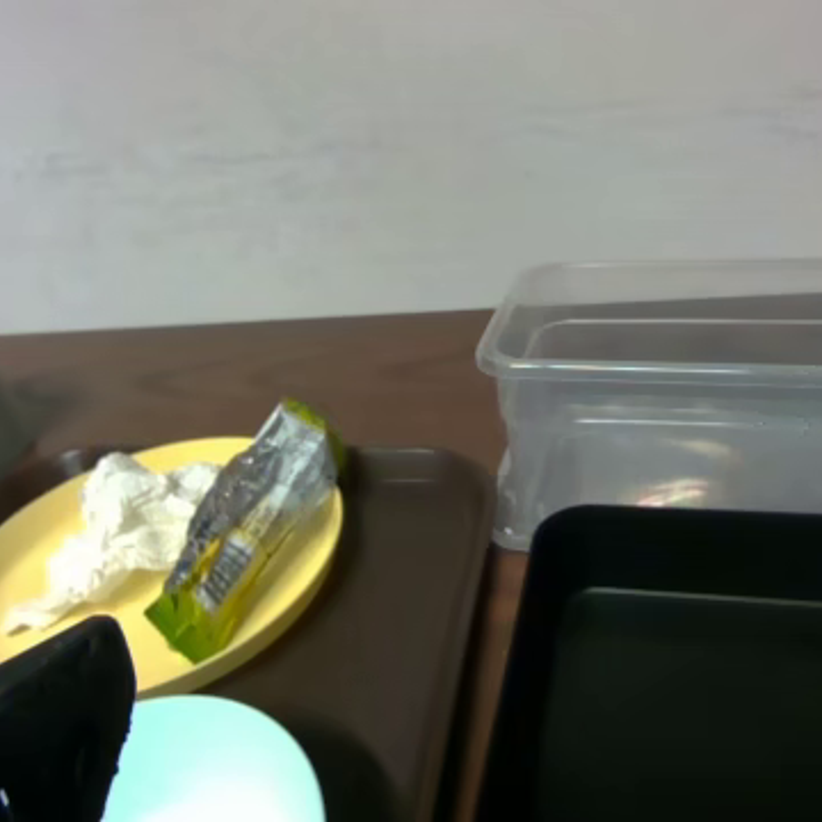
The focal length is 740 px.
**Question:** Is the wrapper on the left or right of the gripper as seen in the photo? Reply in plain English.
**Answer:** From the hand's current position, the wrapper is to the left.

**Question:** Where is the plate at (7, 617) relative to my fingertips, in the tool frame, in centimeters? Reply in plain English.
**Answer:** The hand-frame displacement from the fingertips to the plate at (7, 617) is 21.9 cm to the left, 15.7 cm down and 19.4 cm forward.

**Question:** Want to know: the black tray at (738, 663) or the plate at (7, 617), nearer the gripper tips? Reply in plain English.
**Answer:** When the black tray and the plate are compared by distance to the fingertips, the closer is the black tray.

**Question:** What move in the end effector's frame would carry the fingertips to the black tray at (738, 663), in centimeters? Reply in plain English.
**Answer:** Measured from the fingertips in the end effector's frame, the black tray at (738, 663) lies 10.0 cm to the right, 14.2 cm down and 15.2 cm forward.

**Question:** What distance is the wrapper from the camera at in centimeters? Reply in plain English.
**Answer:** By my estimate, the wrapper is 32.7 cm from the camera.

